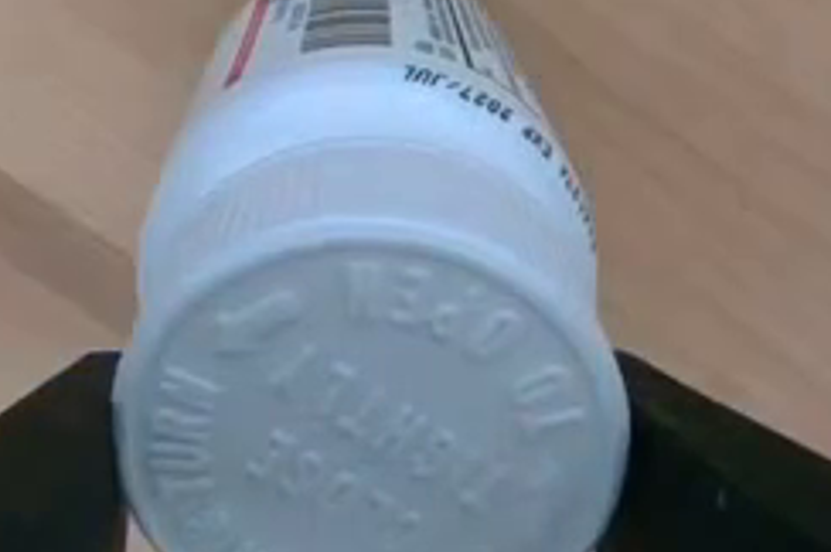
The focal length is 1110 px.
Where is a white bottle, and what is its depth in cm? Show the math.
Position in the image: (366, 366)
Opposite edges: (125, 355), (593, 263)
Apparent size = sqrt((593 - 125)^2 + (355 - 263)^2) = 477 px
Physical size: about 4.0 cm
Depth = focal length * physical size / apparent size = 1110 * 4.0 / 477 = 9.3 cm
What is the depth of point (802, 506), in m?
0.073
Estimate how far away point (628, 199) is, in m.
0.188
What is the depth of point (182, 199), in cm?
10.1
